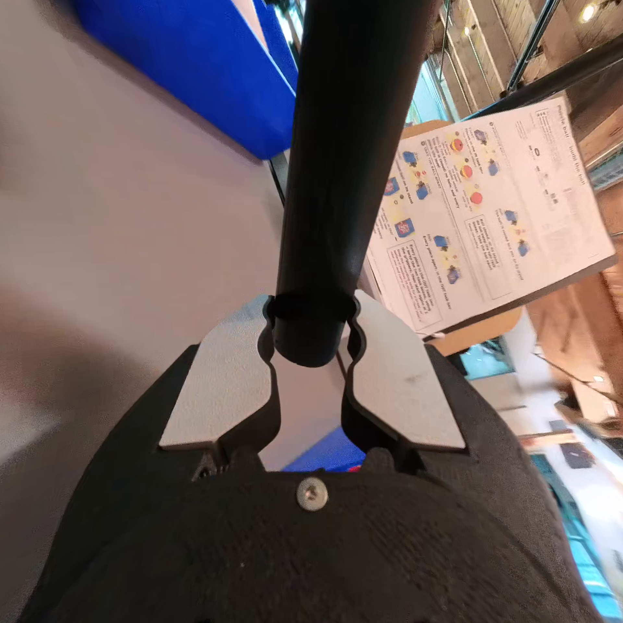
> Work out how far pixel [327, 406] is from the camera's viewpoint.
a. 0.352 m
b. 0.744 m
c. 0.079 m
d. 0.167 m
a.
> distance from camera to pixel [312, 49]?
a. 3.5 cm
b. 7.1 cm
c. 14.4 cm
b.
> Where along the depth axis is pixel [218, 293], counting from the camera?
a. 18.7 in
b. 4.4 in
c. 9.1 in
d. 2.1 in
c.
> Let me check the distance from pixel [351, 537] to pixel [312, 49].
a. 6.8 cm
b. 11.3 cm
b.
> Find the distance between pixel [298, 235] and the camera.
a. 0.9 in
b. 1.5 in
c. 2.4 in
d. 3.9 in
d.
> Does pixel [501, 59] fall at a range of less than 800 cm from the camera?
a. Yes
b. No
a.
